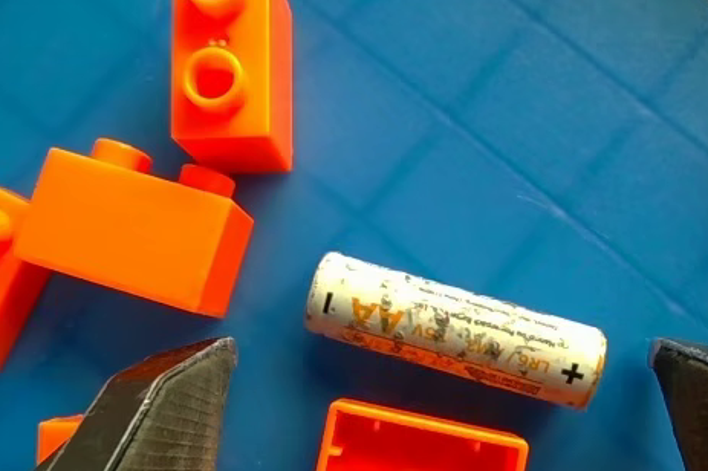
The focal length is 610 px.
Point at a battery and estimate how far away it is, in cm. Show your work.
Position in the image: (450, 329)
Opposite edges: (311, 289), (601, 373)
Apparent size = sqrt((601 - 311)^2 + (373 - 289)^2) = 302 px
True size: about 4.7 cm
Distance from the camera = focal length * true size / apparent size = 610 * 4.7 / 302 = 9.5 cm
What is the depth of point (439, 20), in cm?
11.6
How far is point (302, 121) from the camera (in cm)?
11.5
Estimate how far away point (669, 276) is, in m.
0.110
